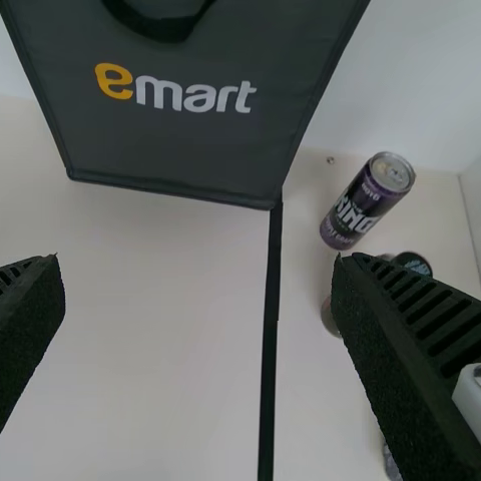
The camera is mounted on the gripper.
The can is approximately 53 millimeters in width.
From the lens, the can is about 455 millimeters away.
